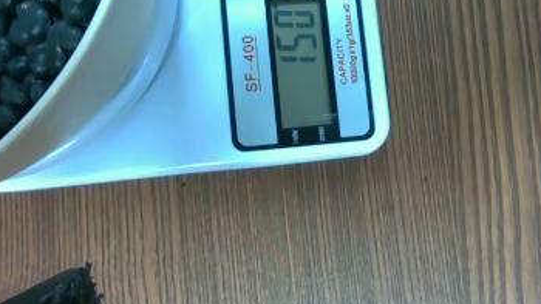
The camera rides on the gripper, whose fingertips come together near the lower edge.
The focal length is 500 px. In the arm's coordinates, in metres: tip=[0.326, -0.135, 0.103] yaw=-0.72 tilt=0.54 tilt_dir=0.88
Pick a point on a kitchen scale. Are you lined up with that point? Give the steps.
Kitchen scale: at (254, 94)
Where the gripper would land: (344, 223)
Offset right in the picture ≈ -0.036 m
Offset up in the picture ≈ 0.052 m
Picture right, in the arm's axes = (cos(yaw), sin(yaw)) = (cos(-0.72), sin(-0.72)) = (0.752, -0.659)
Picture up, in the arm's axes = (-sin(yaw), cos(yaw)) = (0.659, 0.752)
Move = offset right * picture right + offset up * picture up = -0.036 * (0.752, -0.659) + 0.052 * (0.659, 0.752) = (0.007, 0.063) m
New position = tip + move = (0.326, -0.135) + (0.007, 0.063) = (0.333, -0.072) m
Distance to move = sqrt(0.007^2 + 0.063^2) = 0.063 m
Lined up (within 0.02 m)? 0.063 >= 0.02, so no
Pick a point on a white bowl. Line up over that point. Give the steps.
White bowl: at (99, 56)
Where the gripper would land: (344, 223)
Offset right in the picture ≈ -0.060 m
Offset up in the picture ≈ 0.051 m
Picture right, in the arm's axes = (cos(yaw), sin(yaw)) = (cos(-0.72), sin(-0.72)) = (0.752, -0.659)
Picture up, in the arm's axes = (-sin(yaw), cos(yaw)) = (0.659, 0.752)
Move = offset right * picture right + offset up * picture up = -0.060 * (0.752, -0.659) + 0.051 * (0.659, 0.752) = (-0.012, 0.078) m
New position = tip + move = (0.326, -0.135) + (-0.012, 0.078) = (0.314, -0.057) m
Distance to move = sqrt((-0.012)^2 + 0.078^2) = 0.079 m
Lined up already (within 0.02 m)? 0.079 >= 0.02, so no
